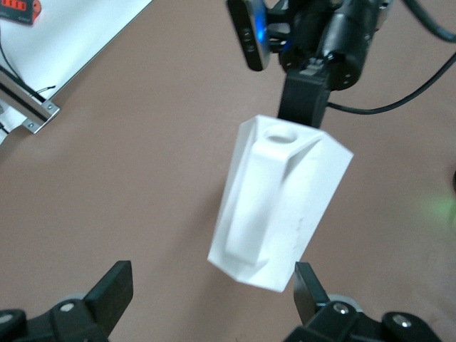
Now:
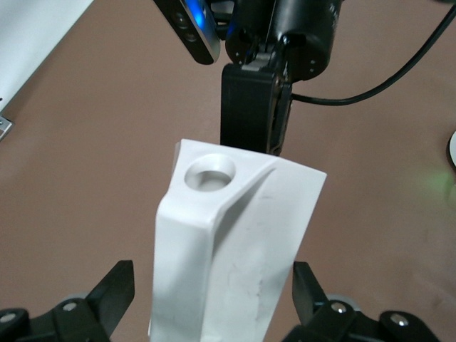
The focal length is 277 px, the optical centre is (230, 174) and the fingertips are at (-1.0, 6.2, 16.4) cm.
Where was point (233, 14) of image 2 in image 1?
[290, 34]
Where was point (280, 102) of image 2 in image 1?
[320, 102]
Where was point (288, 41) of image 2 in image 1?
[332, 57]
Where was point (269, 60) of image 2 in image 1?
[318, 70]
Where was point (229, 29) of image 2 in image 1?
[285, 45]
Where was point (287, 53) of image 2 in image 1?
[330, 67]
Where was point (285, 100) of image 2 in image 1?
[324, 102]
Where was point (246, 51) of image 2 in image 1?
[300, 62]
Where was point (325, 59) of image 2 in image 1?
[358, 74]
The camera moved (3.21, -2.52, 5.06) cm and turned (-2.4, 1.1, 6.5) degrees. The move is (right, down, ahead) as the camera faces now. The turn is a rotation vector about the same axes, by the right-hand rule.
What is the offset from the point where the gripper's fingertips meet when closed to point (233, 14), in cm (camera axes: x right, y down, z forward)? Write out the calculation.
Match in image 1: (290, 34)
Lens distortion: small
With the camera's turn undone = (290, 34) rotated by (2.4, -1.1, -6.5) degrees = (269, 14)
Parallax in x = 269 − 233 = 36 px
Pixels from centre = 269 − 230 = 39 px
Depth = (focal length × move right − pixels from centre × move ahead) / parallax = (277 × 3.21 − 39 × 5.06) / 36 = (889.17 − 197.34) / 36 = 691.83 / 36 = 19.2 cm
Right of the camera = (x − centre x) × depth / focal length = (233 − 230) × 19.2 / 277 = 0.2 cm
Down from the camera = (y − centre y) × depth / focal length = (14 − 174) × 19.2 / 277 = -11.1 cm
Offset = (right, down, depth) − fingertips = (0.2, -11.1, 19.2) − (-1.0, 6.2, 16.4) = (1.2, -17.3, 2.8) cm
If I closed now, would that point be between the fingertips? no
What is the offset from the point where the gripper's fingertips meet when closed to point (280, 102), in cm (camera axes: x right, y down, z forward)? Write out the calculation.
Match in image 1: (320, 102)
Lens distortion: small
With the camera's turn undone = (320, 102) rotated by (2.4, -1.1, -6.5) degrees = (306, 80)
Parallax in x = 306 − 280 = 26 px
Pixels from centre = 306 − 230 = 76 px
Depth = (focal length × move right − pixels from centre × move ahead) / parallax = (277 × 3.21 − 76 × 5.06) / 26 = (889.17 − 384.56) / 26 = 504.61 / 26 = 19.4 cm
Right of the camera = (x − centre x) × depth / focal length = (280 − 230) × 19.4 / 277 = 3.5 cm
Down from the camera = (y − centre y) × depth / focal length = (102 − 174) × 19.4 / 277 = -5.0 cm
Offset = (right, down, depth) − fingertips = (3.5, -5.0, 19.4) − (-1.0, 6.2, 16.4) = (4.5, -11.2, 3.0) cm
If I closed now, would that point be between the fingertips? no
